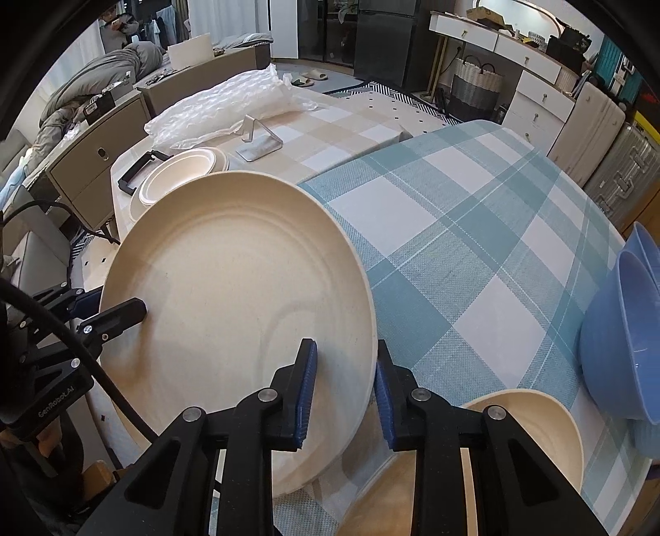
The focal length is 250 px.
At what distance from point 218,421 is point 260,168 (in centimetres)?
43.9

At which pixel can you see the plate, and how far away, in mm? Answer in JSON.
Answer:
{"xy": [234, 313], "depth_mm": 152}

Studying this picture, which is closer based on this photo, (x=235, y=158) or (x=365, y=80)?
(x=235, y=158)

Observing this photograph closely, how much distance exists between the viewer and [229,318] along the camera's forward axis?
0.151m

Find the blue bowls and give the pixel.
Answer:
[622, 330]

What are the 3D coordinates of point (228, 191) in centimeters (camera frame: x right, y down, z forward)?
(-7.5, -6.2, 14.9)

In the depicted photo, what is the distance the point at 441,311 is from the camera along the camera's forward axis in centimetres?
18.7

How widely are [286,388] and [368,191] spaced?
0.212 meters

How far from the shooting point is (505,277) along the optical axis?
205mm

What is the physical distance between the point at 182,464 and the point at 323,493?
0.129 meters

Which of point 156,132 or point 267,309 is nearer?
point 267,309

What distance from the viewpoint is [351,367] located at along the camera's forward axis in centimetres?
11.9

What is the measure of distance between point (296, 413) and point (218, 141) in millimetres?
575

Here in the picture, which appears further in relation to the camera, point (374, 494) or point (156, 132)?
point (156, 132)

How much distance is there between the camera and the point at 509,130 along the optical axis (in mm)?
388

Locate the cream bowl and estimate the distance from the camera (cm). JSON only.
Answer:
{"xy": [536, 417], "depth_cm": 12.8}

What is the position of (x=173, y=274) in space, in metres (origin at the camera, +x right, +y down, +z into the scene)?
(-0.122, -0.008, 0.156)

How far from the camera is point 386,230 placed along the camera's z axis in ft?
0.725

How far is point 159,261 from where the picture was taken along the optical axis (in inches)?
6.13

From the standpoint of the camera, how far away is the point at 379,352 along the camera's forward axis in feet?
0.355
